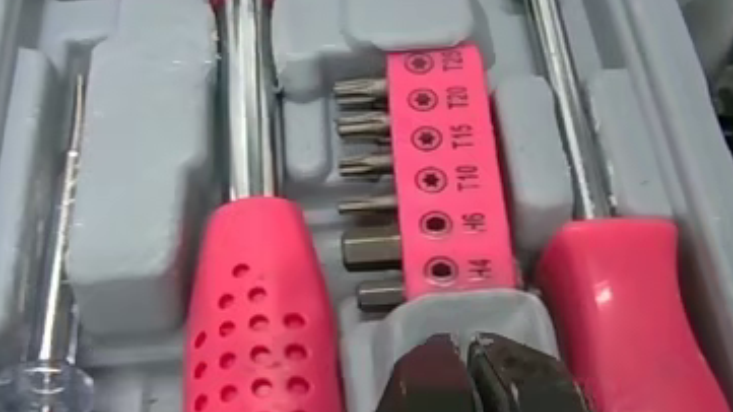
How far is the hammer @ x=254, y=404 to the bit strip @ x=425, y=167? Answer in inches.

approx. 1.7 inches

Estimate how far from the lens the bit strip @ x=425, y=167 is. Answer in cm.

approx. 11.7 centimetres

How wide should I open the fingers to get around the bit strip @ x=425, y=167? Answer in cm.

approx. 1.5 centimetres

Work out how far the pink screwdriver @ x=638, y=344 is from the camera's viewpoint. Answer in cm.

approx. 10.3 centimetres

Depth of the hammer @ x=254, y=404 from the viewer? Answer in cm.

approx. 9.8 centimetres

